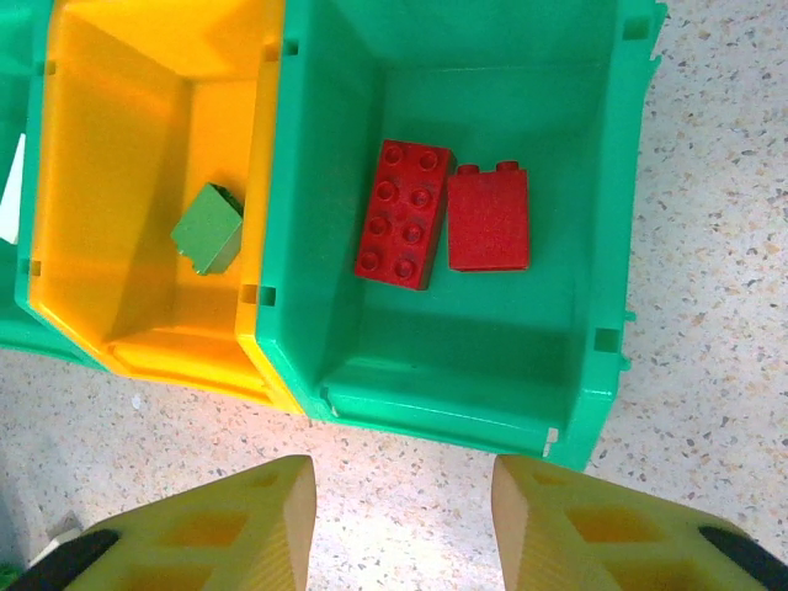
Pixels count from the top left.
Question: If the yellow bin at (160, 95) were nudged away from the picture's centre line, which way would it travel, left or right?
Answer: Left

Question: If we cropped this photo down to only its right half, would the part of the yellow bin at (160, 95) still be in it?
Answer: No

